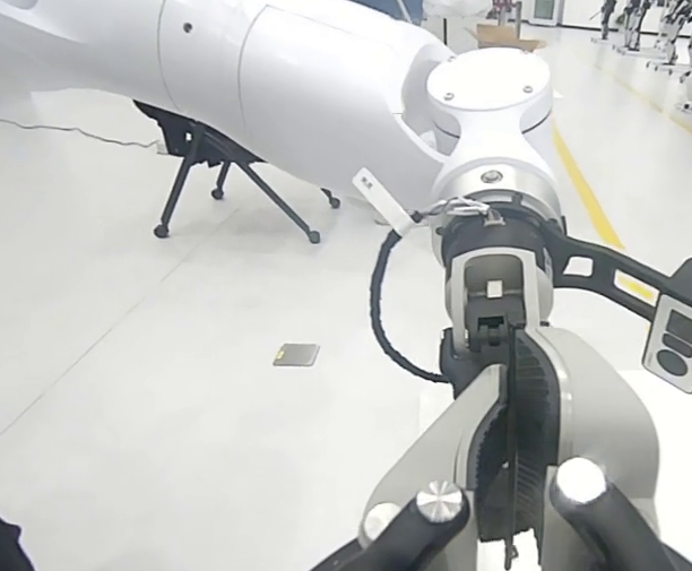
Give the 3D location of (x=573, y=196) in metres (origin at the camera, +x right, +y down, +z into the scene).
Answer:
(1.363, -0.553, 2.892)

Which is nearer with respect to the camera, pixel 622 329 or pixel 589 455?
pixel 589 455

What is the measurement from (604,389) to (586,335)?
1840 millimetres

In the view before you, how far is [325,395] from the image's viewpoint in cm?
158.8

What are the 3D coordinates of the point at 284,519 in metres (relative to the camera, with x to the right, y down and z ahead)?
(-0.138, 0.554, 1.219)

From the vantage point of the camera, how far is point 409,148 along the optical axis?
0.30 metres

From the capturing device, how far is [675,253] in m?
2.19

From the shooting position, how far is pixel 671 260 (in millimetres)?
2135

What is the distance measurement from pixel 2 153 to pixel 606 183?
352.3 cm

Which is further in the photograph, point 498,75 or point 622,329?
point 622,329

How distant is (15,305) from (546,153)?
2245 mm

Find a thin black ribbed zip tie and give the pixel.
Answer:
(516, 438)

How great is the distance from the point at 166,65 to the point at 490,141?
0.18m

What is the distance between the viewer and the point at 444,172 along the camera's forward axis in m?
0.29

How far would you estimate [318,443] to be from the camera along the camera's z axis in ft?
4.64

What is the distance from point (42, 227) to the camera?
9.157 feet

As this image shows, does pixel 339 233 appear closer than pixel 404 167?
No

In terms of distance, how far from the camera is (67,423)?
1.62 m
